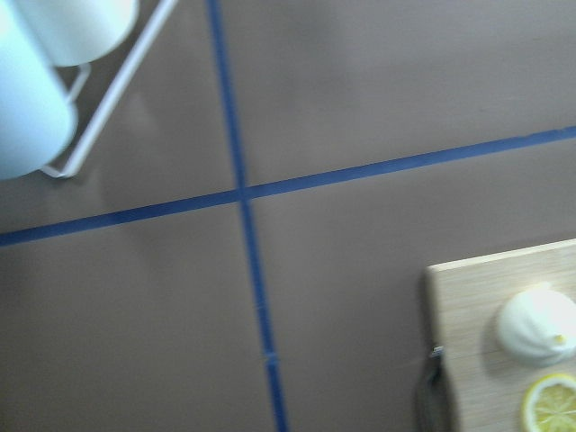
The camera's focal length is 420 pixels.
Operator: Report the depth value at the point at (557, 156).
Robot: 13.7 in
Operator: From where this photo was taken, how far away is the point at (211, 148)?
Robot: 13.4 in
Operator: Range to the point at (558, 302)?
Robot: 12.9 in
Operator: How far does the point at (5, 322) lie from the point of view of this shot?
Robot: 13.2 in
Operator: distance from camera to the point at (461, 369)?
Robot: 13.4 in
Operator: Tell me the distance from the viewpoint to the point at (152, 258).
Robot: 13.4 in
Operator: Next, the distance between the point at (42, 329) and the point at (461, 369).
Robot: 13.4 in
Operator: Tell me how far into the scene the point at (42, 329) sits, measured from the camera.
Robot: 13.3 in
